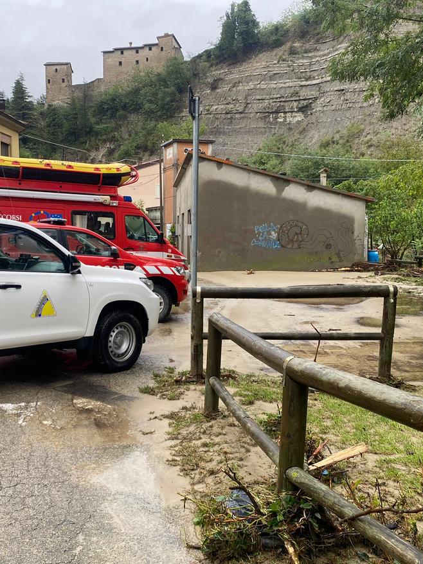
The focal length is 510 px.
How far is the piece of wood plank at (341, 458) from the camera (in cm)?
299.8
